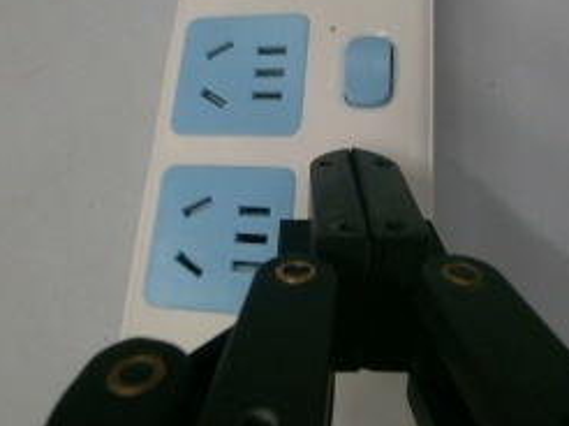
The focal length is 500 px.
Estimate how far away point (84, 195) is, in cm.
16.2
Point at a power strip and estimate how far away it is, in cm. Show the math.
Location: (297, 82)
Opposite edges: (162, 90), (432, 132)
Size in the image = sqrt((432 - 162)^2 + (132 - 90)^2) = 273 px
Physical size: about 7.0 cm
Distance from the camera = focal length * physical size / size in the image = 500 * 7.0 / 273 = 12.8 cm
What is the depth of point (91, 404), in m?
0.050
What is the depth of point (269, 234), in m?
0.115
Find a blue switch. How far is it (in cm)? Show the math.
Location: (368, 77)
Opposite edges: (345, 72), (392, 72)
Size in the image = 392 - 345 = 47 px
Physical size: about 1.1 cm
Distance from the camera = focal length * physical size / size in the image = 500 * 1.1 / 47 = 11.7 cm
